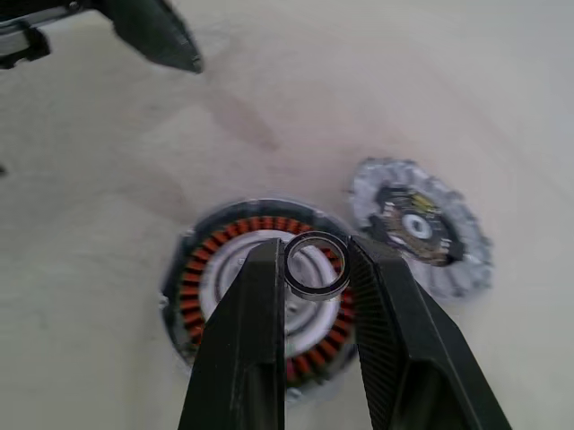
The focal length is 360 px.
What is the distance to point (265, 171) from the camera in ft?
0.732

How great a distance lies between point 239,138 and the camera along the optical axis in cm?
23.8

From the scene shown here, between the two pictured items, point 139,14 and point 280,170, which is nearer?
point 139,14

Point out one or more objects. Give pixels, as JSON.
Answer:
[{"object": "small silver ring", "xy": [316, 262]}]

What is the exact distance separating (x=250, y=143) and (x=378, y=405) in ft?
0.627

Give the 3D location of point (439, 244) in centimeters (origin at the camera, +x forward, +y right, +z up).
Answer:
(19.4, 8.6, -1.5)

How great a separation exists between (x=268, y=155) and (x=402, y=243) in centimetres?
10.0

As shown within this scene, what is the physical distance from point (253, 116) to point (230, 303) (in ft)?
0.662

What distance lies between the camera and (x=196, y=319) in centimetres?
14.4

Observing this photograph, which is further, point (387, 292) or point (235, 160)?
point (235, 160)

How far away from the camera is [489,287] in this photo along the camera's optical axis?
18.2 centimetres

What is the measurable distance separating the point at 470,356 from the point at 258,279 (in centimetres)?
4.1

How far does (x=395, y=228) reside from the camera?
189mm

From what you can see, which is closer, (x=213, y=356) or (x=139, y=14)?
(x=213, y=356)

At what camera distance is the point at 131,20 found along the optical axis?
0.499 feet

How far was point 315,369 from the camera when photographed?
0.136m

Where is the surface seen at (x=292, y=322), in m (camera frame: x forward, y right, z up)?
(0.144, 0.004, -0.043)

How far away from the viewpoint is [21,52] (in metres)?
0.159
